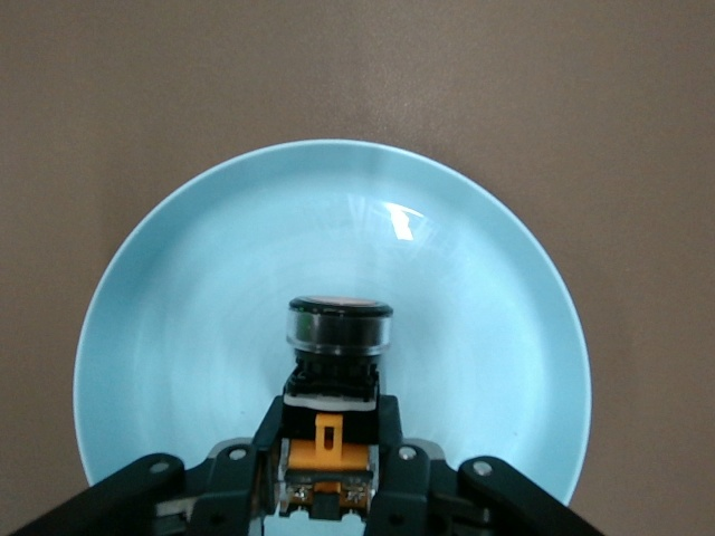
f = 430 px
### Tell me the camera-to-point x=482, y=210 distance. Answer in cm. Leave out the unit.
16

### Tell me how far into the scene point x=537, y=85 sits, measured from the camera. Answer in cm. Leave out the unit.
17

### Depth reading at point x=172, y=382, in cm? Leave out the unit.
17

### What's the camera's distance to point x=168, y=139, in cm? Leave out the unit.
17

